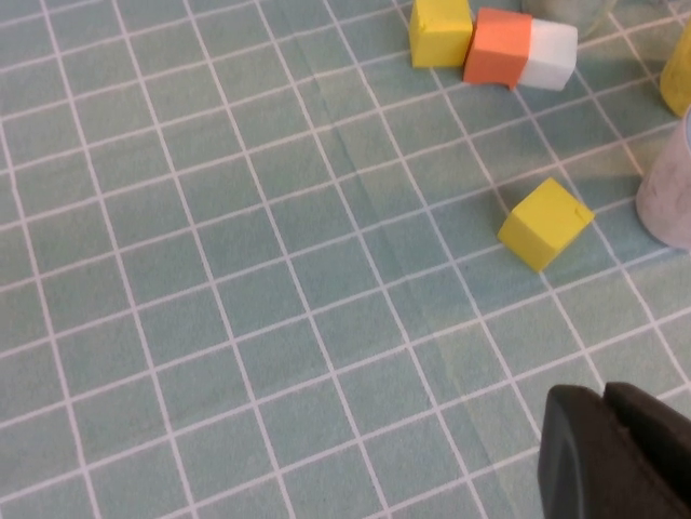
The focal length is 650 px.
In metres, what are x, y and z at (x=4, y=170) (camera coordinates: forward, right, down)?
(0.429, -0.222, -0.062)

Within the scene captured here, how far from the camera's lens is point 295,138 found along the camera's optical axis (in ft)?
1.457

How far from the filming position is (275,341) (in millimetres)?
387

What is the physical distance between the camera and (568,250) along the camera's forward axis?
0.413 meters

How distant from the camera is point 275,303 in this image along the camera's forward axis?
396 mm

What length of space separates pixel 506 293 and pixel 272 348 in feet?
0.477

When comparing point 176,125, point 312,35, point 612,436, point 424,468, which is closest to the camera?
point 612,436

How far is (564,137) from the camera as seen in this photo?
44.5 cm

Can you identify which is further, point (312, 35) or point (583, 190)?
point (312, 35)

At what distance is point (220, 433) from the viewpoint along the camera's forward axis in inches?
14.40

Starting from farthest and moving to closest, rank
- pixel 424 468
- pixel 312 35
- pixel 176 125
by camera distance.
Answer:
pixel 312 35, pixel 176 125, pixel 424 468

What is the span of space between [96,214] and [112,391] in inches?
4.56

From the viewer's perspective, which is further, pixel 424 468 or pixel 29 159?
pixel 29 159

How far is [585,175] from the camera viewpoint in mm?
434

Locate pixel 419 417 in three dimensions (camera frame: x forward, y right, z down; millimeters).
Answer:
(370, 40, 85)

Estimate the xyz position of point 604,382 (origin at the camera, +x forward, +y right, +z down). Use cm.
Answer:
(38.2, 14.8, 6.7)

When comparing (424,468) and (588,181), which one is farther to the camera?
(588,181)

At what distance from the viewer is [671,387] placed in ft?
1.256

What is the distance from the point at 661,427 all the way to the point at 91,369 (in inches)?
13.55

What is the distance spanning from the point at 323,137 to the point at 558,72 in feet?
0.534

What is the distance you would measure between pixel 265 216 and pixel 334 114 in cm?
9.1

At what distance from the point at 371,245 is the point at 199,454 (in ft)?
0.521

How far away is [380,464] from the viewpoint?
36.0 centimetres
